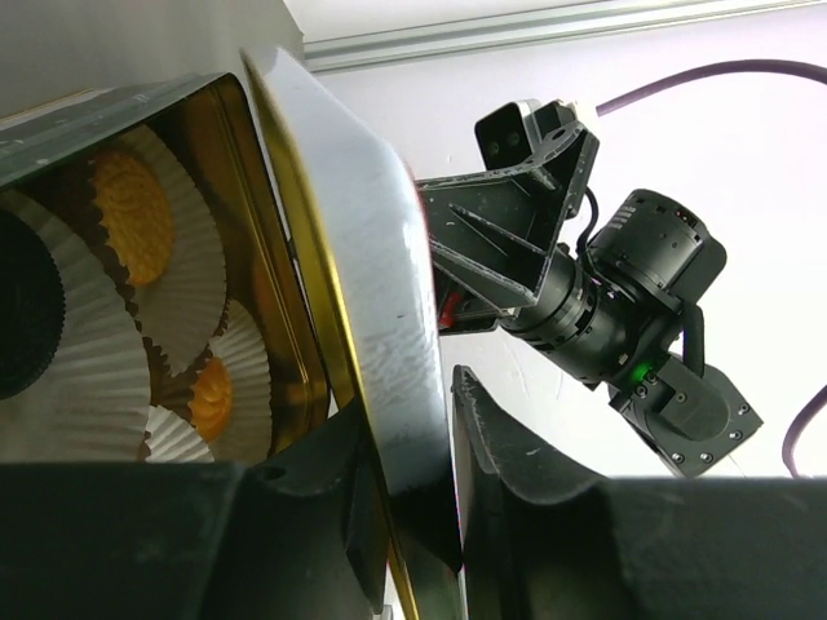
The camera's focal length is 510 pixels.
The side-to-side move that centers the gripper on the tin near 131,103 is 0.080 m to the left.
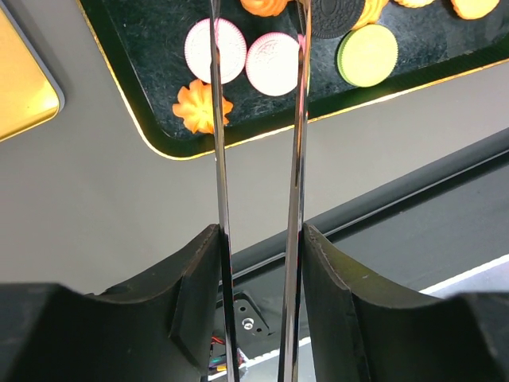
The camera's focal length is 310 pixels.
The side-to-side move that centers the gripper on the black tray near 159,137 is 0.082 m to the left.
